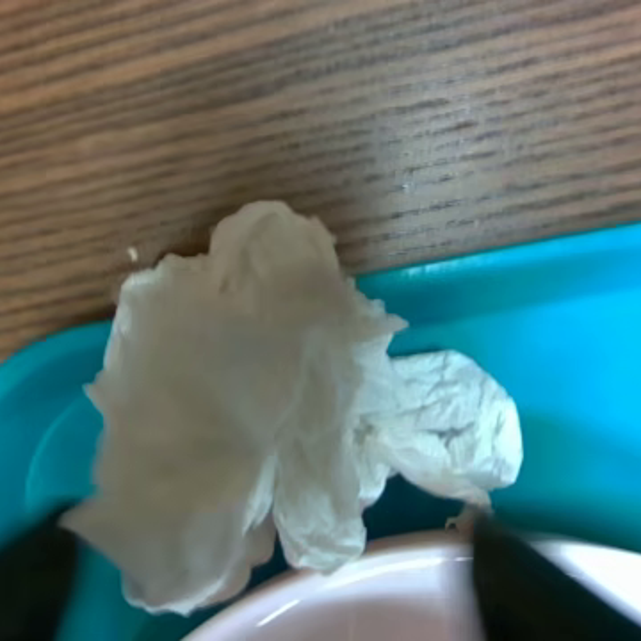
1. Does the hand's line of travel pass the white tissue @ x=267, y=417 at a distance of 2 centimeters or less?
yes
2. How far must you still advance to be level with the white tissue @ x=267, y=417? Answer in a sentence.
It's 1.8 centimeters.
